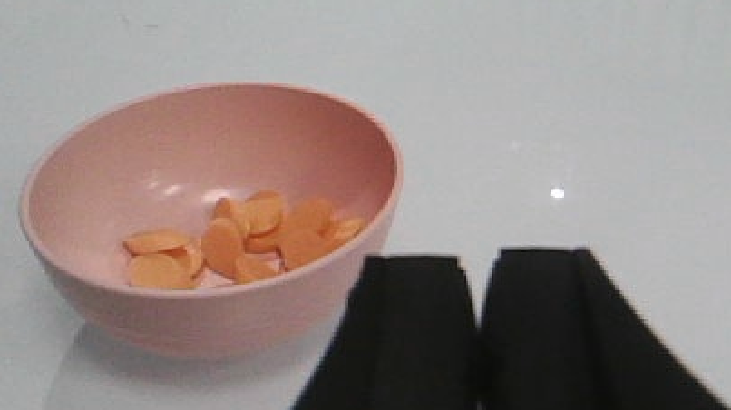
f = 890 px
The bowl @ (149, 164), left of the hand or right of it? left
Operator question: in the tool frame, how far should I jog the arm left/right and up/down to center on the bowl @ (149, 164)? left: 13.3 cm, then down: 9.5 cm
